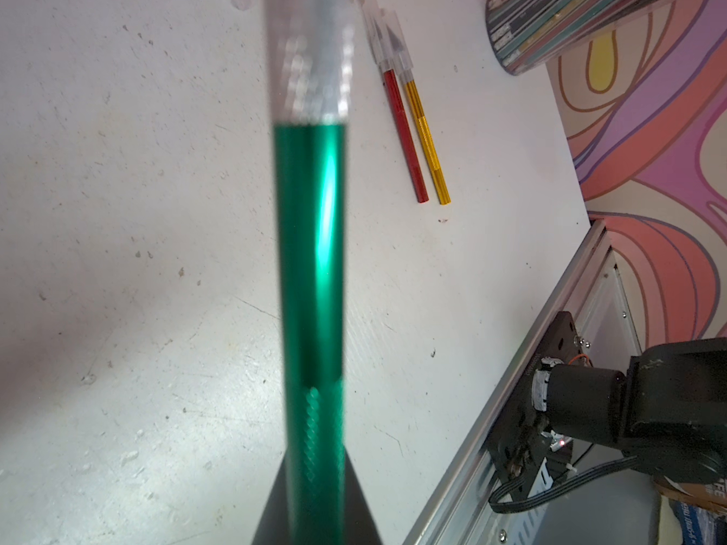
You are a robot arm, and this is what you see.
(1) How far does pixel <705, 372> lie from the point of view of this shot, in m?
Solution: 0.291
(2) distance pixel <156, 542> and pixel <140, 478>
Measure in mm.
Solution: 27
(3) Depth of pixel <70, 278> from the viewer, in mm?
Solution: 132
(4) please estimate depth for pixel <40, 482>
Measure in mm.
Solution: 123
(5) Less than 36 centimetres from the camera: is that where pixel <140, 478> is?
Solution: Yes.
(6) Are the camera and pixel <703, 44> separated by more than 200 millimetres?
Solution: Yes.
